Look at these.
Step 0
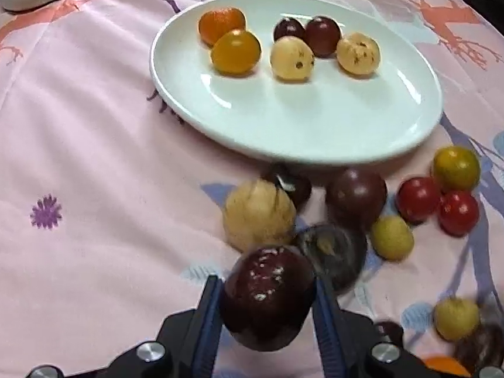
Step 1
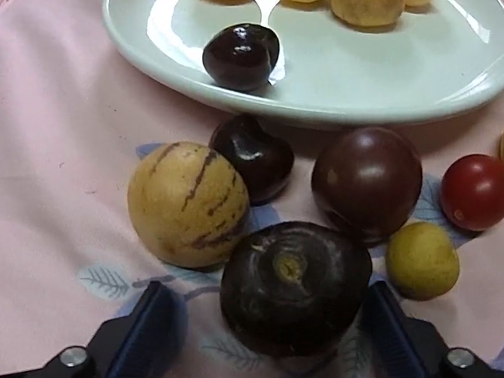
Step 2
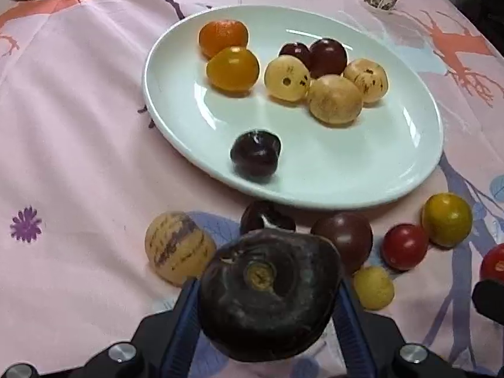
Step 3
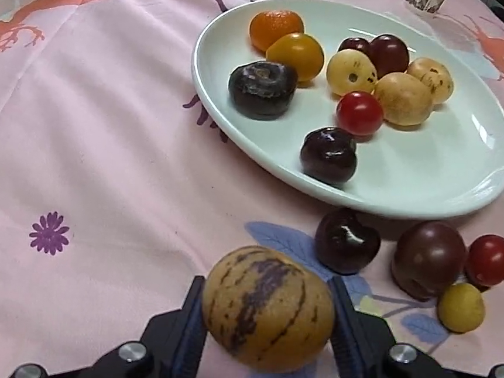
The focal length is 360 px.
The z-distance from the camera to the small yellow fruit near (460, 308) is 158 mm.
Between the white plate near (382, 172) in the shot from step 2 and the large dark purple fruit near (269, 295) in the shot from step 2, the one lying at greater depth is the white plate.
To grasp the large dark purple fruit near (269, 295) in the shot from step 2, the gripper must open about 42 mm.
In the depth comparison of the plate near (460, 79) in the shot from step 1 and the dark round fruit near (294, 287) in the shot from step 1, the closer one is the dark round fruit.
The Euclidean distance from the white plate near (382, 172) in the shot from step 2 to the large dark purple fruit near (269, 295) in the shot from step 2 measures 197 mm.
